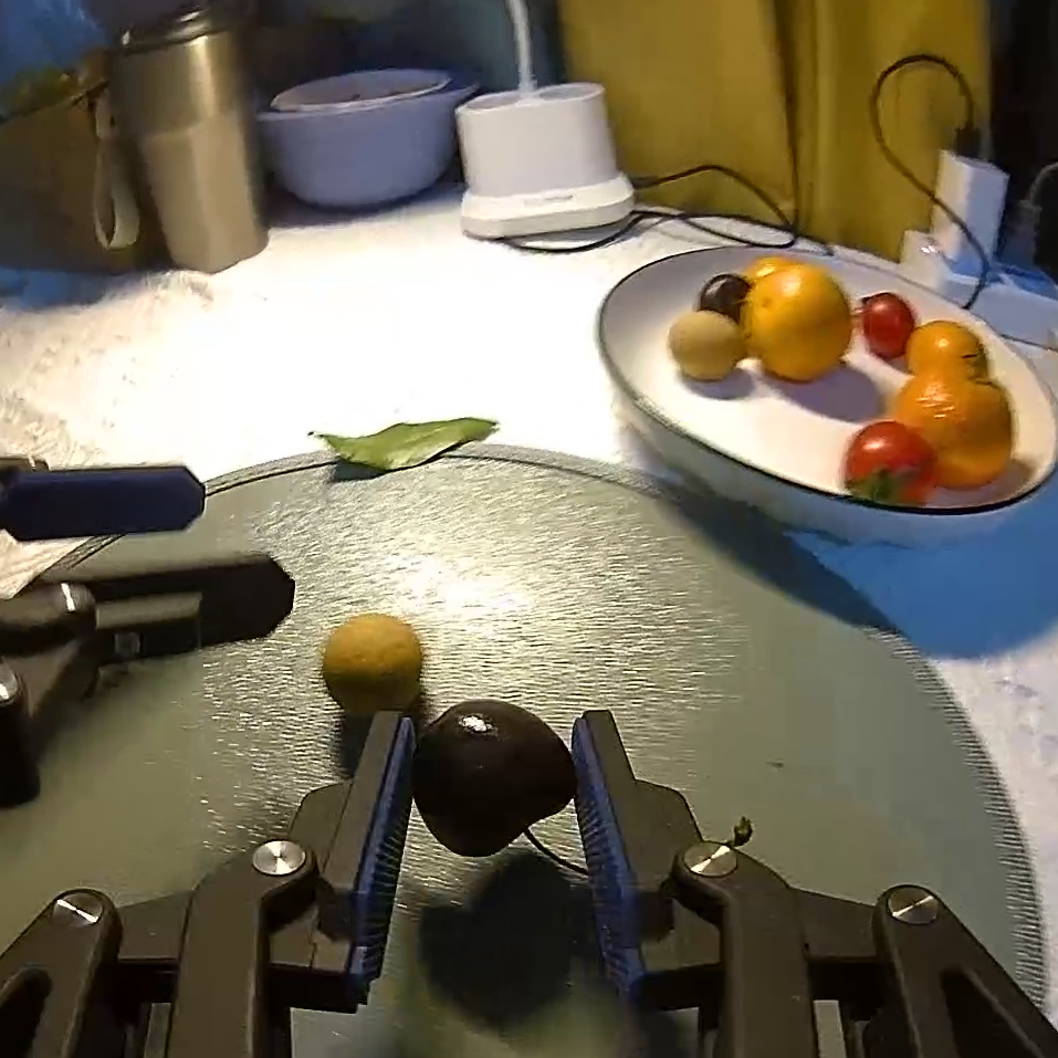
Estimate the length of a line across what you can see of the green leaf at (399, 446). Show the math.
Real span ≈ 5.2 cm
Opposite edges: (333, 454), (484, 438)
Span in pixels = √((484 − 333)² + (454 − 438)²) = 152 px
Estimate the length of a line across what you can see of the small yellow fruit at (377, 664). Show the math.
Real span ≈ 2.3 cm
Opposite edges: (321, 664), (423, 664)
Span in pixels = 423 − 321 = 102 px
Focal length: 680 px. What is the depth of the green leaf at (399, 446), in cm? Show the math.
Distance from the camera = focal length × real span / span in pixels = 680 × 5.2 / 152 = 23.3 cm
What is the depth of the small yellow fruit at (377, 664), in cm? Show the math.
Distance from the camera = focal length × real span / span in pixels = 680 × 2.3 / 102 = 15.3 cm
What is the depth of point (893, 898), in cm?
6.5
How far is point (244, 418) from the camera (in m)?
0.25
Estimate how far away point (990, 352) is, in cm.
21.6
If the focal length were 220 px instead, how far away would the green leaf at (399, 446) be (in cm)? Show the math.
Distance from the camera = focal length × real span / span in pixels = 220 × 5.2 / 152 = 7.5 cm
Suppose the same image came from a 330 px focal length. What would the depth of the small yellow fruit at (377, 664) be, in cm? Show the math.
Distance from the camera = focal length × real span / span in pixels = 330 × 2.3 / 102 = 7.4 cm
